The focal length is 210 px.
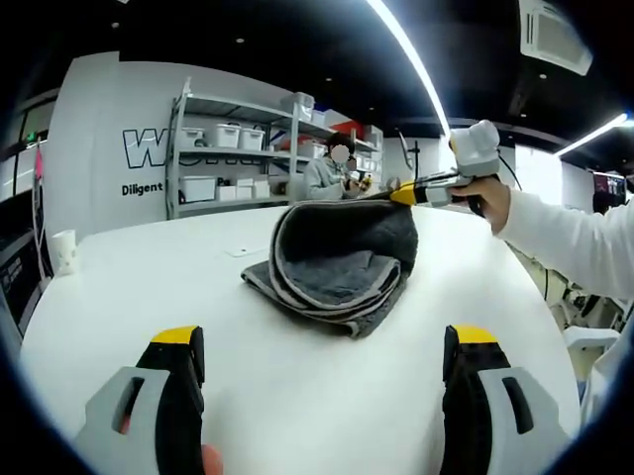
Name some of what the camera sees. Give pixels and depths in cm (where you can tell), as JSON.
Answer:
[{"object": "dark grey towel", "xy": [337, 263]}, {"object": "white table", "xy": [158, 287], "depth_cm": 23.7}, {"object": "small scrap", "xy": [238, 253], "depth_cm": 40.7}, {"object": "seated person", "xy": [332, 173], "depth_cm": 178.2}, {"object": "paper cup", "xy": [63, 252]}]

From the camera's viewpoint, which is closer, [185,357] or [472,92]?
[185,357]

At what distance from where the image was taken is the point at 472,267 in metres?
0.360

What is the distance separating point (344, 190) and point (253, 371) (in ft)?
5.358

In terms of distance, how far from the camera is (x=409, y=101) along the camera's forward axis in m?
3.473

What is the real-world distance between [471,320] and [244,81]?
11.693 ft

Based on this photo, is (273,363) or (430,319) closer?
(273,363)

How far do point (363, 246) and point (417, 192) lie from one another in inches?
4.66

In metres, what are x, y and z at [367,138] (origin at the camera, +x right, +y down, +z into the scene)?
(1.241, -2.649, 5.080)

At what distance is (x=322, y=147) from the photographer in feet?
10.574

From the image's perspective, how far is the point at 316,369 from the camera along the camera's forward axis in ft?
0.482

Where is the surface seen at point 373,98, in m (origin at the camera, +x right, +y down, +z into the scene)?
(1.101, -2.861, 3.541)

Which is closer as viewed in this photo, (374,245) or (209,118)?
(374,245)

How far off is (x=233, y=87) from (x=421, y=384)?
134.88 inches

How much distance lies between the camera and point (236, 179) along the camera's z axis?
2725 millimetres

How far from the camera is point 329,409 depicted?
108 millimetres

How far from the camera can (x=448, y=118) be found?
3.893 m

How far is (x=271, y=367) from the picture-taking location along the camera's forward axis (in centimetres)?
14.6
